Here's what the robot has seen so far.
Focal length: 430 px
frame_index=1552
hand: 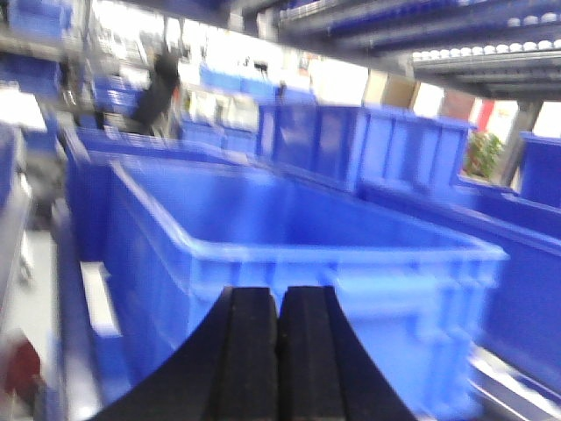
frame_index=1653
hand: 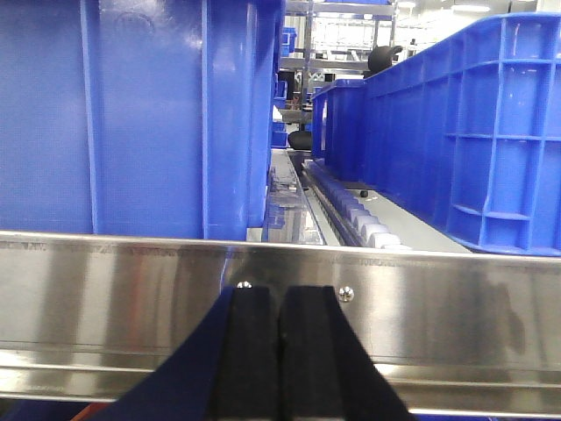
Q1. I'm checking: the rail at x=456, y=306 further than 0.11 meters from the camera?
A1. Yes.

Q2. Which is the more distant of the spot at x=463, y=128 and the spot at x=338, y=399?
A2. The spot at x=463, y=128.

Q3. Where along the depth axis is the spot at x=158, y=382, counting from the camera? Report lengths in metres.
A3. 0.075 meters.

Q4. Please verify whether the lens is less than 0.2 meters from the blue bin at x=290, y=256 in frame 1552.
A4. No.

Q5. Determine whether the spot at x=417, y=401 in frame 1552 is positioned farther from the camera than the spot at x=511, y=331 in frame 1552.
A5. No.

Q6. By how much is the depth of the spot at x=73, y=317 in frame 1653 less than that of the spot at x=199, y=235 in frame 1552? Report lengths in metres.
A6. 0.444 meters.

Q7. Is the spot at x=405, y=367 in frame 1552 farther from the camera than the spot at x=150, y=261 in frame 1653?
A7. Yes.

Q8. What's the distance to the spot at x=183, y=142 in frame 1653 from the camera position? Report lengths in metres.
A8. 0.255 meters.

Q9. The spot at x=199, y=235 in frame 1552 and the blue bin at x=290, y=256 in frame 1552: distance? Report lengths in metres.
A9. 0.411 meters.

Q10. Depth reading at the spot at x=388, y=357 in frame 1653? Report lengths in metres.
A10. 0.249 meters.

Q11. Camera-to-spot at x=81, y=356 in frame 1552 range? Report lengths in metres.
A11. 0.419 meters.

